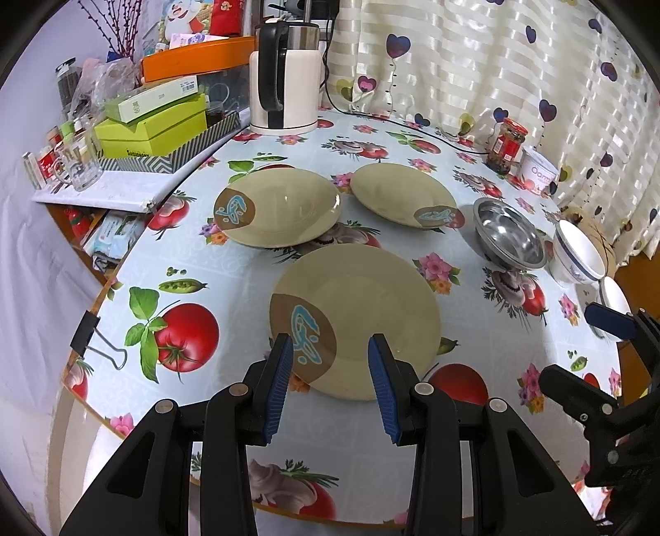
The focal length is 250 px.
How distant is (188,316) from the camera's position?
0.679 ft

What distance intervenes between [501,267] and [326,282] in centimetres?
23.3

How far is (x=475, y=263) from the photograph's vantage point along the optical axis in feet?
0.90

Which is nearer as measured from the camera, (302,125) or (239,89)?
(302,125)

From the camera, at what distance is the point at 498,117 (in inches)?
17.17

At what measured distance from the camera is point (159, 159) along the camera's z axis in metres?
0.32

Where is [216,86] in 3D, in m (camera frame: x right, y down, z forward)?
(-0.262, -0.445, 0.427)

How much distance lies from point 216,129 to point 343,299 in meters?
0.43

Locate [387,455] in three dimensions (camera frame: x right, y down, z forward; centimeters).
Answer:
(4.5, 13.4, 15.3)

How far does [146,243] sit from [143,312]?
0.323 ft

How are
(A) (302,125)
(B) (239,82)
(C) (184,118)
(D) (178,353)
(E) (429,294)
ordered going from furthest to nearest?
1. (B) (239,82)
2. (A) (302,125)
3. (C) (184,118)
4. (E) (429,294)
5. (D) (178,353)

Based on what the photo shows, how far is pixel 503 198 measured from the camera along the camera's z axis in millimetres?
390

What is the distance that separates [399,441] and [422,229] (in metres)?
0.28

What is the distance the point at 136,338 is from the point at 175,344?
4.7cm

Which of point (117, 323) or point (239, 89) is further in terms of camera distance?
point (239, 89)

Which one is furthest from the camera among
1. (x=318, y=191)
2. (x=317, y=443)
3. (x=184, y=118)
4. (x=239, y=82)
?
(x=239, y=82)

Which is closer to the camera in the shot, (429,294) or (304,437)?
(304,437)

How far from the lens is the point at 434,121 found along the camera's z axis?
53.8cm

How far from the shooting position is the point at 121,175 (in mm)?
348

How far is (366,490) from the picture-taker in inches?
5.33

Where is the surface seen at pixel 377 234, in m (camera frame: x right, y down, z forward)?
(0.057, -0.048, 0.284)

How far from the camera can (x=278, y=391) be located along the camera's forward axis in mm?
84

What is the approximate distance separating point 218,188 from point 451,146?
53.3 cm
